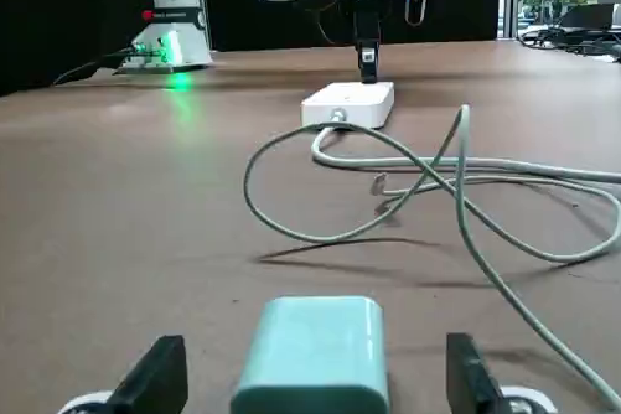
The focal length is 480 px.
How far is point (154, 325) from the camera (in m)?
0.197
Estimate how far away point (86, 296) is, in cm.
21.8
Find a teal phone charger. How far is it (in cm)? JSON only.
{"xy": [312, 372], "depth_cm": 13.0}
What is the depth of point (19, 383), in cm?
16.6
